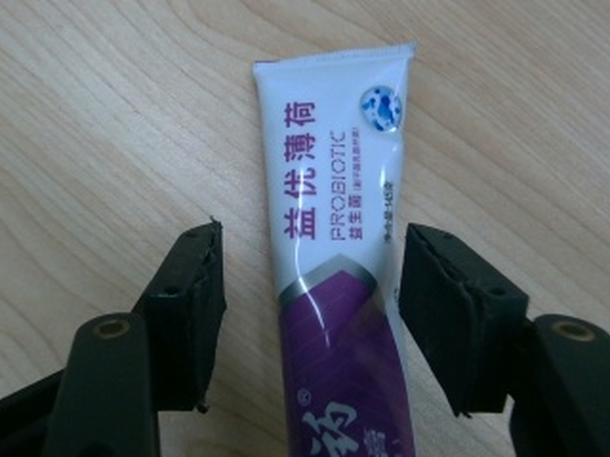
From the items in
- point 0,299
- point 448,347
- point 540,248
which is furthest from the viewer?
point 540,248

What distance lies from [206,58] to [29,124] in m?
0.056

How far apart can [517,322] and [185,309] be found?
0.054 meters

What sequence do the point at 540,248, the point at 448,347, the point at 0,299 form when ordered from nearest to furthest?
the point at 448,347, the point at 0,299, the point at 540,248

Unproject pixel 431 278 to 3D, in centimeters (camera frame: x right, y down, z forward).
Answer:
(2.5, 1.0, 8.4)

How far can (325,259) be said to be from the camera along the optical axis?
10.3 centimetres

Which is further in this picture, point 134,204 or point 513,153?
point 513,153

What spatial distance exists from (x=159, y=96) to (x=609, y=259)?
0.148 m

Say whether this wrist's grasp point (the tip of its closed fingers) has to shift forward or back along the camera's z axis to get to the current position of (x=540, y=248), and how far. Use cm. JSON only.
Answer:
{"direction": "forward", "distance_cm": 2.0}

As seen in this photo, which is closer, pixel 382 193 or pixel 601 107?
pixel 382 193

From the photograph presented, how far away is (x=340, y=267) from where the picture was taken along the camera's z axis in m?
0.103

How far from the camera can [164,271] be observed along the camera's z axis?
7.4cm

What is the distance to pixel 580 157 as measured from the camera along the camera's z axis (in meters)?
0.140

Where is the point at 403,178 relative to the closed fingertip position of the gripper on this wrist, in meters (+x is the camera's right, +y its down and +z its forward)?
(0.029, -0.022, 0.017)

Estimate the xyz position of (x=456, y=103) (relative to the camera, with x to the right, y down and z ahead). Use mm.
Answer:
(49, -40, 137)

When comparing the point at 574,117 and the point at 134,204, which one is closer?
the point at 134,204

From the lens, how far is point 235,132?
0.124 metres

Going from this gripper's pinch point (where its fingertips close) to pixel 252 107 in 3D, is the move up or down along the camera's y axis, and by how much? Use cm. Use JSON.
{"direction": "up", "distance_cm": 4.4}

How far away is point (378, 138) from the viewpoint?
0.110 metres

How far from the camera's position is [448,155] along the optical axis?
0.437ft

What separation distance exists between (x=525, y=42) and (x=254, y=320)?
0.128 metres

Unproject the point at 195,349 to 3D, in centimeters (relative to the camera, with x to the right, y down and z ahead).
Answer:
(-1.9, 2.1, 7.0)

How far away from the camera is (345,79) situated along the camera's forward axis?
11.5cm

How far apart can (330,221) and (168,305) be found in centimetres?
5.0

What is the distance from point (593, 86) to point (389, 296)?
4.44 inches

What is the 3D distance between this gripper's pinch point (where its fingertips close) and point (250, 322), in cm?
2.6

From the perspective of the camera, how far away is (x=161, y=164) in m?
0.119
